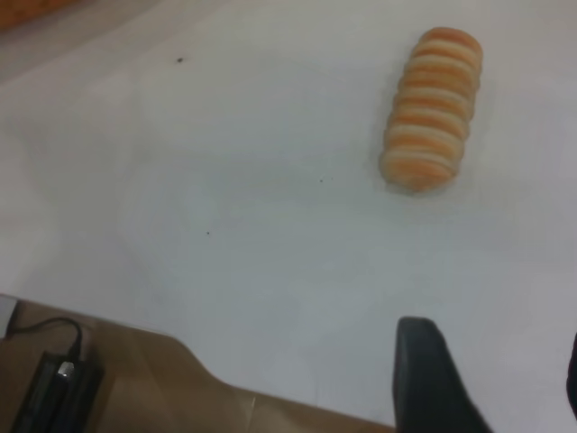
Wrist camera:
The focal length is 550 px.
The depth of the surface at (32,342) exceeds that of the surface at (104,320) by 32.5 inches.
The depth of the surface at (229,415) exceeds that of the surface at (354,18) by 26.9 inches.
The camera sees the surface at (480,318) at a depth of 16.1 inches.
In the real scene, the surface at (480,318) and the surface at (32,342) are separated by 44.2 inches, point to point.
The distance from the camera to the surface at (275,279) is 16.9 inches.
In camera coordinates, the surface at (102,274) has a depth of 17.2 inches.
